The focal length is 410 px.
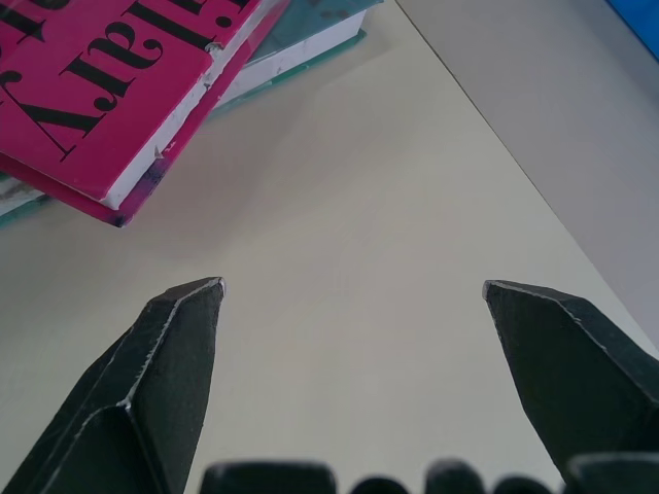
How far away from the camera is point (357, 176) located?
0.829 feet

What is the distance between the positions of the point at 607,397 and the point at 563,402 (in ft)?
0.034

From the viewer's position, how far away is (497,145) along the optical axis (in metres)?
0.292

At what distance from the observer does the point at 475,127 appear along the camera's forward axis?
29.0 cm

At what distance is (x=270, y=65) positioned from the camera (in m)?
0.219

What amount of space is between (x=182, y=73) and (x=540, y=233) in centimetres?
25.1

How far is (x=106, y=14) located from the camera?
0.516 ft

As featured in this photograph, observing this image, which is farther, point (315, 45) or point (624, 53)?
point (624, 53)

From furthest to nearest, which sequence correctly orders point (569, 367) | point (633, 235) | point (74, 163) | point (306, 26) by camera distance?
1. point (633, 235)
2. point (306, 26)
3. point (74, 163)
4. point (569, 367)

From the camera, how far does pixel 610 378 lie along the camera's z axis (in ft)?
0.205

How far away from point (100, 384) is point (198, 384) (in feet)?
0.081

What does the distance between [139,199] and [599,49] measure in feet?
1.303

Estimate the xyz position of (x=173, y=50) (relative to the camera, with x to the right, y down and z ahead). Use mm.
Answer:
(-60, -78, 160)

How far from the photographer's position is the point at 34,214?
194 millimetres

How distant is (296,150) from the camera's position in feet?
0.803

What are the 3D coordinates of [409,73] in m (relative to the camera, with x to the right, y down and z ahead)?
(0.060, -0.121, 0.282)

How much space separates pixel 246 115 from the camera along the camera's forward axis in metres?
0.241

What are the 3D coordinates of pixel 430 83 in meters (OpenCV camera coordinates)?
(0.076, -0.116, 0.287)

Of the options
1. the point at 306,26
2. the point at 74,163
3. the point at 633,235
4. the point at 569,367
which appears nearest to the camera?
the point at 569,367

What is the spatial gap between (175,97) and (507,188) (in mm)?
229

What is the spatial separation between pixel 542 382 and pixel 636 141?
35.8 centimetres

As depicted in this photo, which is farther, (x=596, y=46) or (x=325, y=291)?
(x=596, y=46)
